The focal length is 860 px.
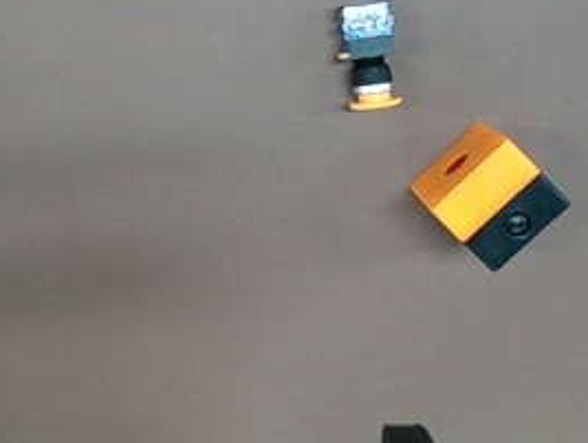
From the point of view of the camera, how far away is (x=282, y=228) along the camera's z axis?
669mm

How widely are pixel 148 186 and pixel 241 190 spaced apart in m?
0.071

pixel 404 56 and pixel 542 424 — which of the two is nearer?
pixel 404 56

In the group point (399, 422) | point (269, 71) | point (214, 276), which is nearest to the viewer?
point (269, 71)

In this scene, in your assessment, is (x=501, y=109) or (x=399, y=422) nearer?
(x=501, y=109)

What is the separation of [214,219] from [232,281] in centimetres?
5.2

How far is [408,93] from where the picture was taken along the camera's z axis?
0.647 metres

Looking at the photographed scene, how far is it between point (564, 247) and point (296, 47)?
0.849 feet

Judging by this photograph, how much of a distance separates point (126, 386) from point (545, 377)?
333 millimetres

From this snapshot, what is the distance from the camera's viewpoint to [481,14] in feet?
2.082

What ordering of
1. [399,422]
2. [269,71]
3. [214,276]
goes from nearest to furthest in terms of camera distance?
1. [269,71]
2. [214,276]
3. [399,422]

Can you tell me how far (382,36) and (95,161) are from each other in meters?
0.234

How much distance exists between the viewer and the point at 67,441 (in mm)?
707

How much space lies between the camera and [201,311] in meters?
0.683

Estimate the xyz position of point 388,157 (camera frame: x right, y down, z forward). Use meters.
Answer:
(0.071, -0.049, 0.659)

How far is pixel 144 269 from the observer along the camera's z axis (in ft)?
2.201

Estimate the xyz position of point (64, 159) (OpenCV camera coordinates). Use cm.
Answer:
(-17.6, -4.7, 64.2)

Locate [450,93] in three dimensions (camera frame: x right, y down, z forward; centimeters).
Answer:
(11.6, -9.6, 64.9)

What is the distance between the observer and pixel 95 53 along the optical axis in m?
0.622

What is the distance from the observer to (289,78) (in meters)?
0.638

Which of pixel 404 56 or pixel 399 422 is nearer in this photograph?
pixel 404 56

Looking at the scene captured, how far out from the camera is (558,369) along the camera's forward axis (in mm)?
716

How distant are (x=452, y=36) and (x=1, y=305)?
408mm
